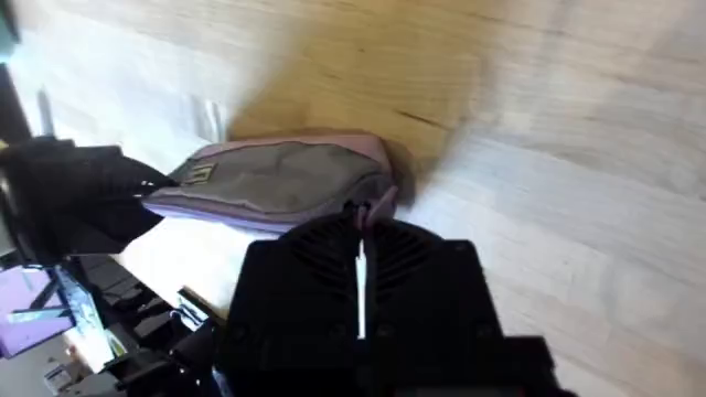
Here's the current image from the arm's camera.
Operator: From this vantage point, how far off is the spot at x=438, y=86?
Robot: 25cm
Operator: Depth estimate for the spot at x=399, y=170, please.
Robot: 29cm
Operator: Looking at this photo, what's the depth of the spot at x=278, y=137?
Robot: 33cm
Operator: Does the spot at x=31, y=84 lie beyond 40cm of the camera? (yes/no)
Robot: Yes
